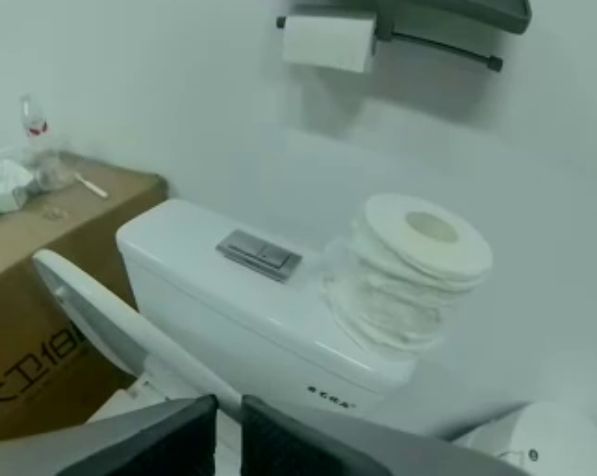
Depth to point column 267, row 278, please.
Its depth is about 275 mm.

Is point column 393, row 34 less than 100 mm away from where the picture was taken? (Y/N)
N

Tell which is farther away: point column 303, row 243 or point column 288, row 113.
Looks like point column 303, row 243.

Which is more close to camera, point column 101, row 276 or point column 19, row 347?
Closer: point column 19, row 347

